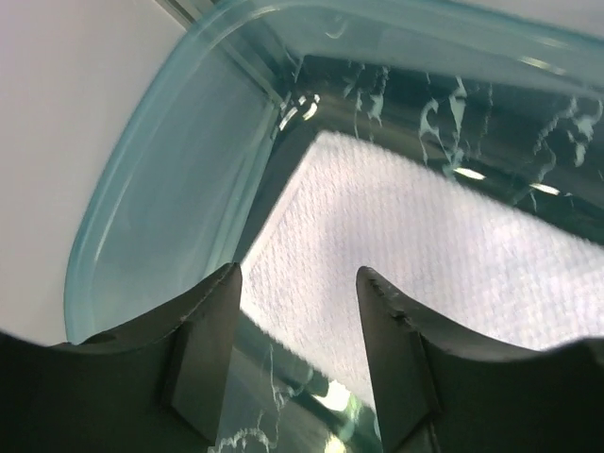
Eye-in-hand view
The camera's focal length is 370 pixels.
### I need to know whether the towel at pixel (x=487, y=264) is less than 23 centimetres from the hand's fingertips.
yes

